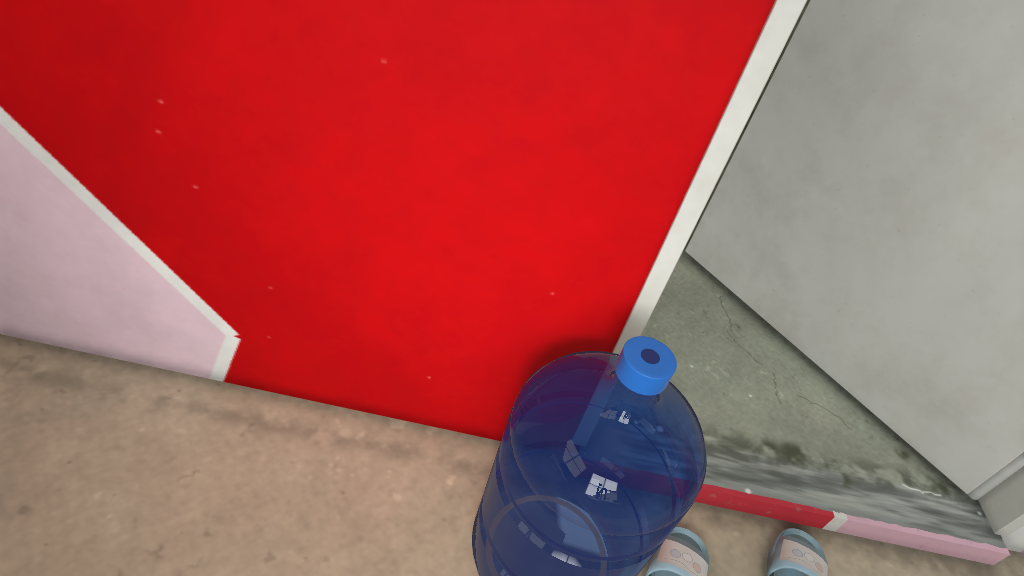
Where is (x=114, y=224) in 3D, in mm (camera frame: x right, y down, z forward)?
(-577, -92, 926)

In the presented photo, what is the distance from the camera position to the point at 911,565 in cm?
115.8

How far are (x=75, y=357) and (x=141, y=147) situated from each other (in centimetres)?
51.0

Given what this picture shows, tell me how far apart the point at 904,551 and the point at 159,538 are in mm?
1269

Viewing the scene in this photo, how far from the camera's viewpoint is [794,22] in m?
0.64

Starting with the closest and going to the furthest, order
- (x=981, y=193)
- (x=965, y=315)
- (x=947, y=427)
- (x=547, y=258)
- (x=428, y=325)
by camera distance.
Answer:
(x=547, y=258) → (x=428, y=325) → (x=981, y=193) → (x=965, y=315) → (x=947, y=427)

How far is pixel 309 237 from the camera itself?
90.2cm

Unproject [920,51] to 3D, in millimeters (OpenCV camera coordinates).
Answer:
(701, -406, 1094)

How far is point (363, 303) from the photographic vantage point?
38.46 inches

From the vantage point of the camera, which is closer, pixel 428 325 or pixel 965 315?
pixel 428 325

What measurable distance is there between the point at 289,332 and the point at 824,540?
3.329 feet

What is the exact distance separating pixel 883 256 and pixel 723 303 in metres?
0.38

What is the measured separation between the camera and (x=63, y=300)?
41.31 inches

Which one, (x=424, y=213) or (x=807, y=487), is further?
(x=807, y=487)

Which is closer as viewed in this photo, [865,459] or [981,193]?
[981,193]

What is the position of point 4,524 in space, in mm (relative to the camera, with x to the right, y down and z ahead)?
(-721, 336, 907)

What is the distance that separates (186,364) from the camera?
1126 millimetres

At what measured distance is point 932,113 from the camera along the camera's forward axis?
1.10 metres

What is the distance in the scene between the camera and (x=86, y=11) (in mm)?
718

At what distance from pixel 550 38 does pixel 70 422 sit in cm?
96.7

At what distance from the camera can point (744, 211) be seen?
4.799ft

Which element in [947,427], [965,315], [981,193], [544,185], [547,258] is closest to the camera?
[544,185]

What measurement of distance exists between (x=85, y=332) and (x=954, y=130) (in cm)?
152.7
